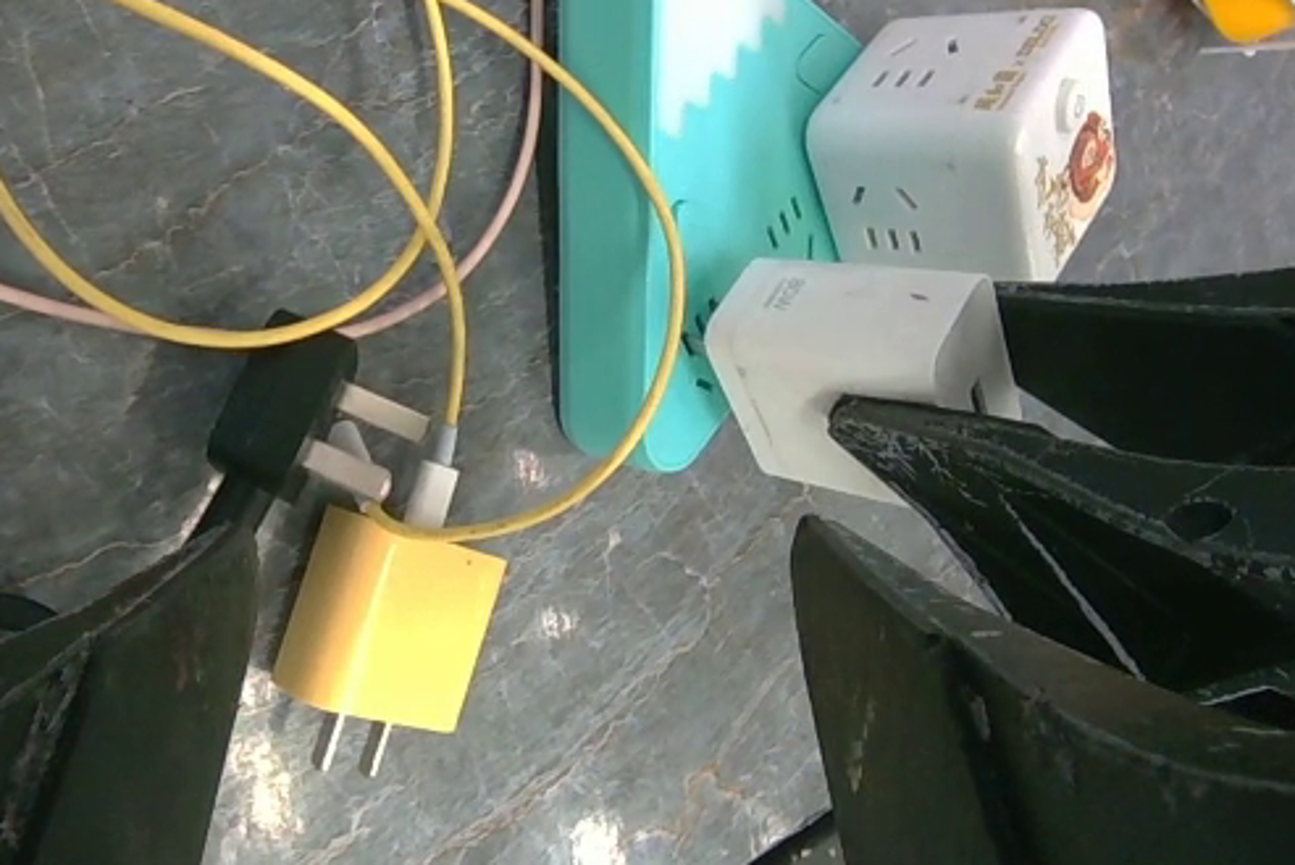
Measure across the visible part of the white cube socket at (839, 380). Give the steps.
Physical size ≈ 6.6 cm
Edge pixels: (718, 372), (1016, 393)
Size in pixels = √((1016 - 718)² + (393 - 372)²) = 299 px
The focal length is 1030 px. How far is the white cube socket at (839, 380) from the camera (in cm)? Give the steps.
Depth = focal length × physical size / size in pixels = 1030 × 6.6 / 299 = 22.7 cm
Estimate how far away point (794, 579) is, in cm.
14.8
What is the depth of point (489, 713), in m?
0.274
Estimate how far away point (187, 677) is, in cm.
11.9
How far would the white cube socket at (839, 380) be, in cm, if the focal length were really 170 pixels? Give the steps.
Depth = focal length × physical size / size in pixels = 170 × 6.6 / 299 = 3.8 cm
